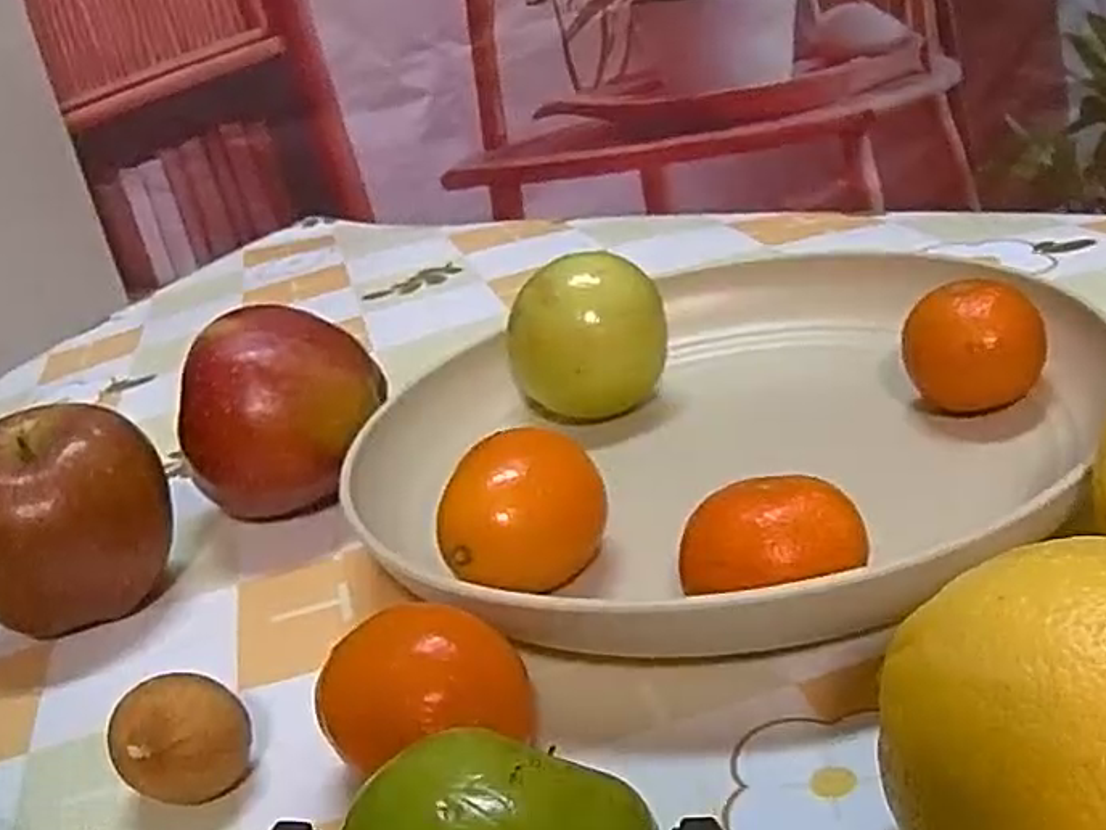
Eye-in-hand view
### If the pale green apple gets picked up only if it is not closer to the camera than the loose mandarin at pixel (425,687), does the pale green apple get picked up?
Yes

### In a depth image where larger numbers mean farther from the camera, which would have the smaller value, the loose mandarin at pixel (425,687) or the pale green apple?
The loose mandarin

